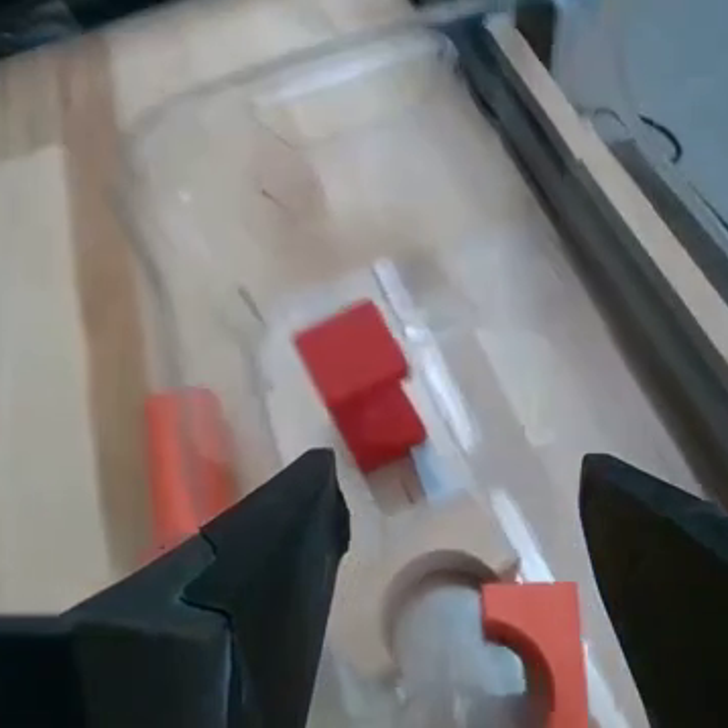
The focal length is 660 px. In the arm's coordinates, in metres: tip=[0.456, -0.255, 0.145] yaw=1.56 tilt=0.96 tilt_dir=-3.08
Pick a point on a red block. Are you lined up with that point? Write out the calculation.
Red block: at (360, 383)
Going straight down, the gripper lands at: (474, 622)
Offset right in the image ≈ -0.032 m
Offset up in the image ≈ 0.066 m
Image right, in the arm's axes = (cos(yaw), sin(yaw)) = (cos(1.56), sin(1.56)) = (0.011, 1.000)
Image up, in the arm's axes = (-sin(yaw), cos(yaw)) = (-1.000, 0.011)
Move = offset right * image right + offset up * image up = -0.032 * (0.011, 1.000) + 0.066 * (-1.000, 0.011) = (-0.066, -0.031) m
Target = tip + move = (0.456, -0.255) + (-0.066, -0.031) = (0.390, -0.286) m
Distance to move = sqrt((-0.066)^2 + (-0.031)^2) = 0.073 m
Lined up (within 0.02 m)? 0.073 >= 0.02, so no
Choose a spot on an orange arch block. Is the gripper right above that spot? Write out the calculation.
Orange arch block: at (541, 631)
Going straight down, the gripper lands at: (474, 622)
Offset right in the image ≈ 0.018 m
Offset up in the image ≈ -0.005 m
Image right, in the arm's axes = (cos(yaw), sin(yaw)) = (cos(1.56), sin(1.56)) = (0.011, 1.000)
Image up, in the arm's axes = (-sin(yaw), cos(yaw)) = (-1.000, 0.011)
Move = offset right * image right + offset up * image up = 0.018 * (0.011, 1.000) + (-0.005) * (-1.000, 0.011) = (0.005, 0.018) m
Target = tip + move = (0.456, -0.255) + (0.005, 0.018) = (0.461, -0.237) m
Distance to move = sqrt(0.005^2 + 0.018^2) = 0.019 m
Lined up (within 0.02 m)? 0.019 < 0.02, so yes
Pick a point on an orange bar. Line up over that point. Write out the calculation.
Orange bar: at (184, 464)
Going straight down, the gripper lands at: (474, 622)
Offset right in the image ≈ -0.103 m
Offset up in the image ≈ 0.060 m
Image right, in the arm's axes = (cos(yaw), sin(yaw)) = (cos(1.56), sin(1.56)) = (0.011, 1.000)
Image up, in the arm's axes = (-sin(yaw), cos(yaw)) = (-1.000, 0.011)
Move = offset right * image right + offset up * image up = -0.103 * (0.011, 1.000) + 0.060 * (-1.000, 0.011) = (-0.061, -0.102) m
Target = tip + move = (0.456, -0.255) + (-0.061, -0.102) = (0.395, -0.357) m
Distance to move = sqrt((-0.061)^2 + (-0.102)^2) = 0.119 m
Already lined up (within 0.02 m)? 0.119 >= 0.02, so no
